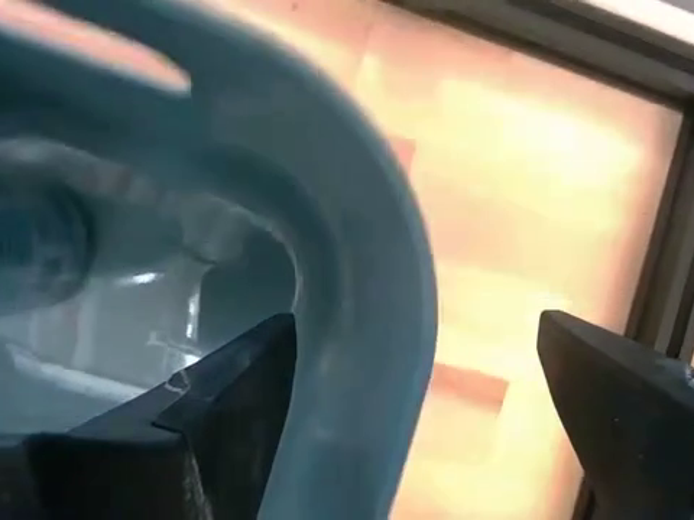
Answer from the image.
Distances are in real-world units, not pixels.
The distance of pixel (109, 315) from pixel (145, 256) is about 2.8 cm.
The distance from pixel (240, 484) to pixel (537, 457) is 17.3 cm.
Of pixel (220, 396) and pixel (145, 256), the lower depth value goes to pixel (220, 396).
In terms of distance to the camera, between pixel (109, 315) and pixel (240, 484) the larger belongs to pixel (109, 315).
From the look of it, pixel (537, 457) is 20.5 cm from the camera.
The z-distance from the camera to pixel (6, 155) is 17.9 cm.
From the viewpoint of this photo, pixel (531, 351) is 20.2 cm away.
